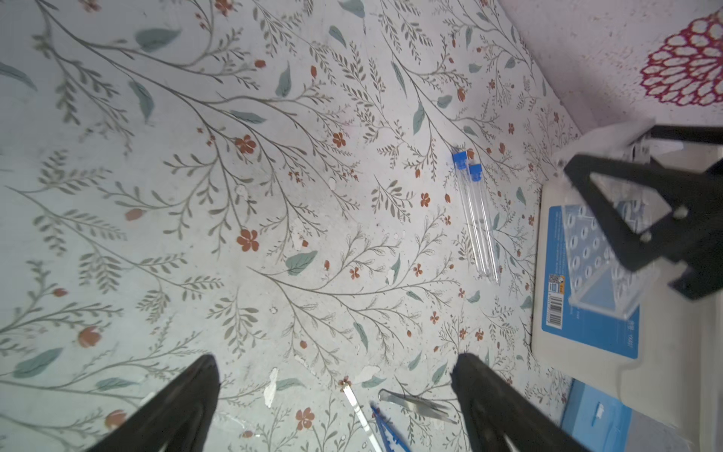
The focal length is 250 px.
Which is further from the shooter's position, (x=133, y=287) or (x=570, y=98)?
(x=570, y=98)

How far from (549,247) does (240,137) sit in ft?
1.520

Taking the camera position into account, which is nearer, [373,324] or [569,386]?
[373,324]

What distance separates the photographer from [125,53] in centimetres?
17.9

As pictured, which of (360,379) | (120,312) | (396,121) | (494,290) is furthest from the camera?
(494,290)

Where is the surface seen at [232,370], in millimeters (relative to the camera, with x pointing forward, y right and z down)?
(208, -88, 112)

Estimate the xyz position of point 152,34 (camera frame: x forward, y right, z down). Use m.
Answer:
(0.186, -0.138, -0.131)

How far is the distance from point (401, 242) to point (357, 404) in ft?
0.542

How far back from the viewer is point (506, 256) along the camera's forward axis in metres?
0.381

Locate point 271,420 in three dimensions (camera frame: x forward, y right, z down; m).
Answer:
(0.222, -0.059, 0.162)

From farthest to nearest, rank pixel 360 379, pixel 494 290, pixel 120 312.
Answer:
1. pixel 494 290
2. pixel 360 379
3. pixel 120 312

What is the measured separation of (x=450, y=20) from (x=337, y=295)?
0.360m

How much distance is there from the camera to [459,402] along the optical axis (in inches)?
3.58

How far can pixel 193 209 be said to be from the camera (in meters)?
0.197

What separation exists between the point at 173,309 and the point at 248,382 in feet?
0.274

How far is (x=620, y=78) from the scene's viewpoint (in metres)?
0.442

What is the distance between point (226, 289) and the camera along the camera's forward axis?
207mm

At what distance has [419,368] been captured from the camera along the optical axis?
0.300m

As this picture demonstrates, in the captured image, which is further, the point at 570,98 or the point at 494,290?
the point at 570,98

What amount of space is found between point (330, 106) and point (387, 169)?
87 millimetres

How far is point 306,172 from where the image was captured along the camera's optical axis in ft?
0.783

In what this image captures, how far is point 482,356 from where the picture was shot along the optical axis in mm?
354

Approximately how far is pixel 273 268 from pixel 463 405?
0.171 meters
